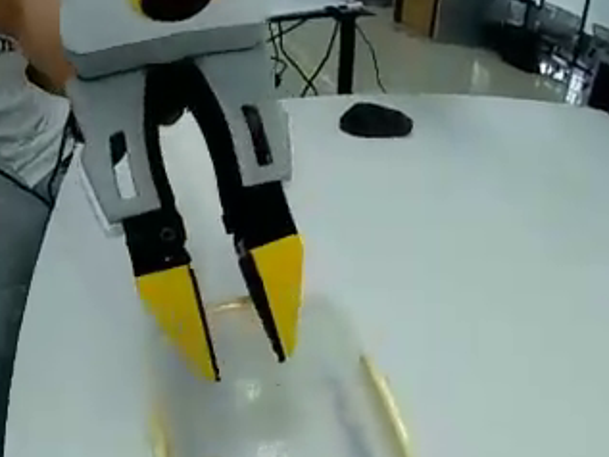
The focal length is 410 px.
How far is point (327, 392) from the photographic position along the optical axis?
0.255 metres

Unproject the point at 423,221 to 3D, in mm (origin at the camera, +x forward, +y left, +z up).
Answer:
(402, -122, 8)

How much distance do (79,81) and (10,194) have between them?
1.146 ft

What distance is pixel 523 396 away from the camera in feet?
0.817

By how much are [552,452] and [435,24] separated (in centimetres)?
498.6

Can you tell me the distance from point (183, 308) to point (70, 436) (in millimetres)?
171

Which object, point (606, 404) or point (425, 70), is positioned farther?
point (425, 70)

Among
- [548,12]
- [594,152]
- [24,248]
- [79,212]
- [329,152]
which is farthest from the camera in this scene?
[548,12]

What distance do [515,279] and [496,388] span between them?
0.126 m

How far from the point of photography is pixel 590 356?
274mm

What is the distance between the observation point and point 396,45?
4125 mm

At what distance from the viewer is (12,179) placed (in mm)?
383

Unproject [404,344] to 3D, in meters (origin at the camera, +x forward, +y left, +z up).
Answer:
(0.287, -0.075, -0.086)

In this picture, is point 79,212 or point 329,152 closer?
point 79,212

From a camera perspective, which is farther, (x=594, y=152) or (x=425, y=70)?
(x=425, y=70)

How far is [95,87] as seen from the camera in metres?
0.138

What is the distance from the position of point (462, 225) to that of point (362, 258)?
4.92 inches

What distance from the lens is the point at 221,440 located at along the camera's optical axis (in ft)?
0.737

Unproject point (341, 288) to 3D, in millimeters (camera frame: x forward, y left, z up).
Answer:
(328, -30, -49)

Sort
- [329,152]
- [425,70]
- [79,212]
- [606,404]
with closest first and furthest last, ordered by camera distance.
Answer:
1. [606,404]
2. [79,212]
3. [329,152]
4. [425,70]

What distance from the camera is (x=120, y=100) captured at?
0.465ft

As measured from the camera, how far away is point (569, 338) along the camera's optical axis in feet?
0.949

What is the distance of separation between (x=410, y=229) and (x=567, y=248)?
18.9 centimetres
